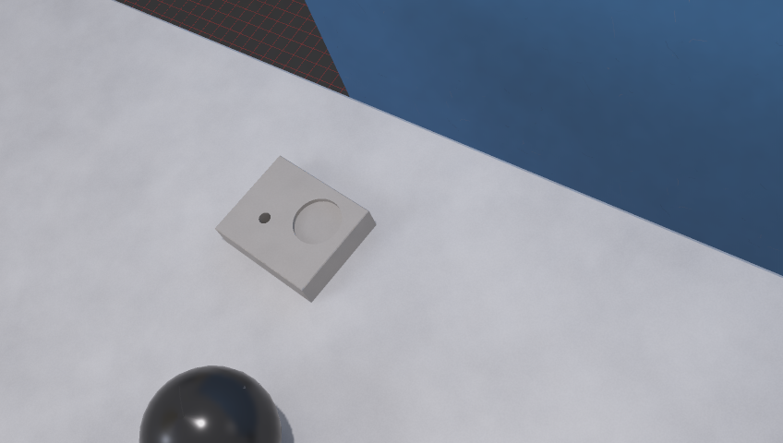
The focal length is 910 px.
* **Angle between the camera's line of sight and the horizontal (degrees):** 58
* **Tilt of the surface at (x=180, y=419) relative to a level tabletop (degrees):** 5
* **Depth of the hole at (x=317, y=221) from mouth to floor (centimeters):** 0.3
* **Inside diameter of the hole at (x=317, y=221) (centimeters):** 2.8
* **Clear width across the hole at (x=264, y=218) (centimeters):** 0.7
